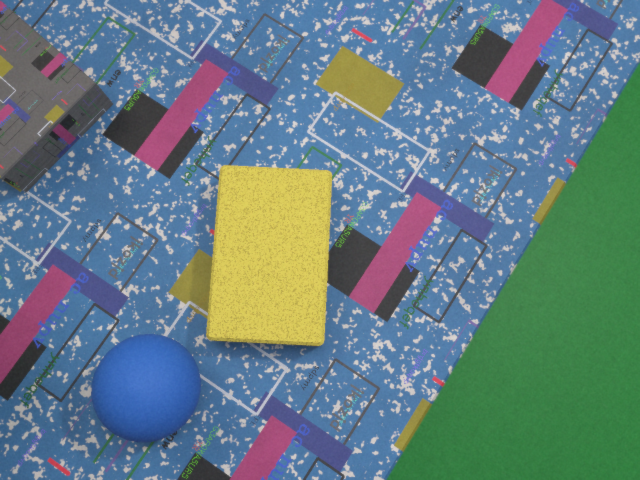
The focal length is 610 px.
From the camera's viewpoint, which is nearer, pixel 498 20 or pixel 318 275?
pixel 318 275

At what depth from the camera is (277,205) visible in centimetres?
39.0

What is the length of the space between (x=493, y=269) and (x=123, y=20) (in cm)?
31.7

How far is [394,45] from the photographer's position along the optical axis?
44.0 centimetres

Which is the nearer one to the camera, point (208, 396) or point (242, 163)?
point (208, 396)

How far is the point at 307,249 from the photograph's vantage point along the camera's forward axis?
0.385 meters

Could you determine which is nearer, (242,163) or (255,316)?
(255,316)

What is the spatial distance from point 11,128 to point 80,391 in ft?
0.574

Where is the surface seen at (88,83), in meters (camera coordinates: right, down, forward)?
(-0.150, -0.102, 0.395)

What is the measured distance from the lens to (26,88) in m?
0.394

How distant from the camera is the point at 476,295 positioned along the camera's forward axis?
40.8cm

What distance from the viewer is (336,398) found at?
39.5 cm

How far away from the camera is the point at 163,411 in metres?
0.339

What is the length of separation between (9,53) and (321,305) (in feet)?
0.860

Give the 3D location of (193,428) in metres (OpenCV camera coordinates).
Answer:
(-0.081, 0.121, 0.392)

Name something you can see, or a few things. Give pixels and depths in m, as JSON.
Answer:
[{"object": "ball", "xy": [146, 388], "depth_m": 0.335}]

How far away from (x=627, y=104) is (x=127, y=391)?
3.998ft

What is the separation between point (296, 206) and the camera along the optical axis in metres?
0.390
